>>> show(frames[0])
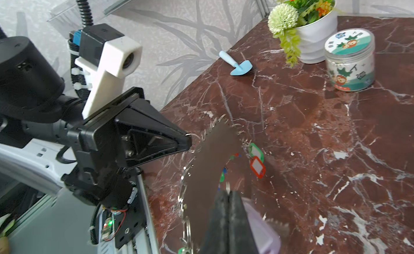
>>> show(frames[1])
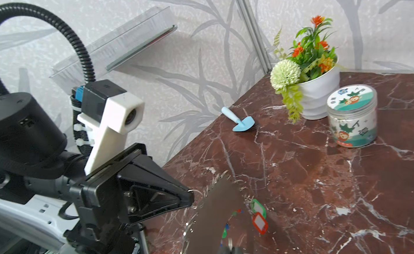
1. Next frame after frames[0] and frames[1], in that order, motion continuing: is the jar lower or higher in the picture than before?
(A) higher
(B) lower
B
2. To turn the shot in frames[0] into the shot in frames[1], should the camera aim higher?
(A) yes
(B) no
A
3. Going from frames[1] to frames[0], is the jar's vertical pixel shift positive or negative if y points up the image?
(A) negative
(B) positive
B
